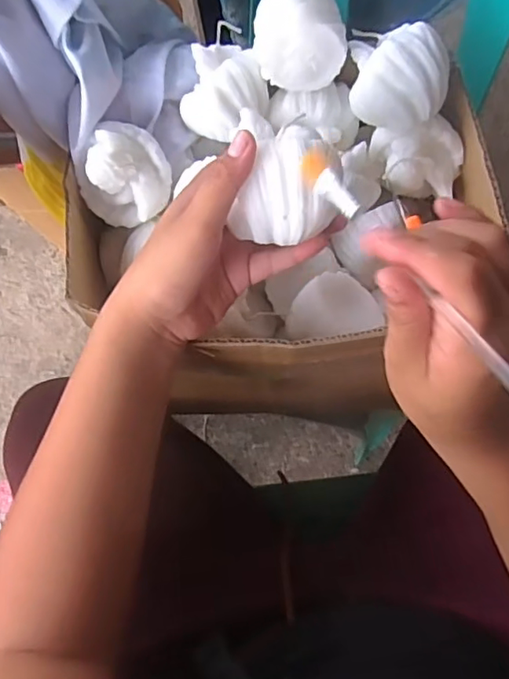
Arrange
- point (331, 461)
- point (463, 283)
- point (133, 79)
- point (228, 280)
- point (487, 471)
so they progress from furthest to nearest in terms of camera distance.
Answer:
point (331, 461) > point (133, 79) > point (228, 280) > point (487, 471) > point (463, 283)

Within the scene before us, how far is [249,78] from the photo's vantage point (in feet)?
1.33

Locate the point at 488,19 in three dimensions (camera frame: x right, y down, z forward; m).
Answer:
(0.199, -0.271, 0.473)

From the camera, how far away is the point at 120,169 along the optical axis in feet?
1.29

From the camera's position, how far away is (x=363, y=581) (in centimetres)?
43.7

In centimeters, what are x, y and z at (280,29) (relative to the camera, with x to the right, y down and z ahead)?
(1.8, -21.0, 38.0)

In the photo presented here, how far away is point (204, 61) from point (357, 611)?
1.356ft

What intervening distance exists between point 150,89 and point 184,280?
205 millimetres

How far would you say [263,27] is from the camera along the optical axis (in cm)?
38.6

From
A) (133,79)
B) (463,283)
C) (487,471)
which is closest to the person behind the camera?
(463,283)

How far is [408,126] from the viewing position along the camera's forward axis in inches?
15.38

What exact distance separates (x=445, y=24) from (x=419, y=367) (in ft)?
1.46

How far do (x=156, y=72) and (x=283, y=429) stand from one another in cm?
69.5

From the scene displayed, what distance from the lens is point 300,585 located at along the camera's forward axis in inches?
17.03

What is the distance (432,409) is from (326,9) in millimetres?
276

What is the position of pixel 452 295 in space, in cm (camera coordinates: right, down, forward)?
(8.1, -1.8, 22.9)

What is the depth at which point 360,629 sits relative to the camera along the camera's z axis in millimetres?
395

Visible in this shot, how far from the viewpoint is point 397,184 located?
41.4 cm

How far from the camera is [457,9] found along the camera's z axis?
1.727ft

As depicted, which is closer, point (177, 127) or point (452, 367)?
point (452, 367)

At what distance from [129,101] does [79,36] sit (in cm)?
5.4

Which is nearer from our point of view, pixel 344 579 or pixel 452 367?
pixel 452 367

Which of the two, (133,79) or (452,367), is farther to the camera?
(133,79)
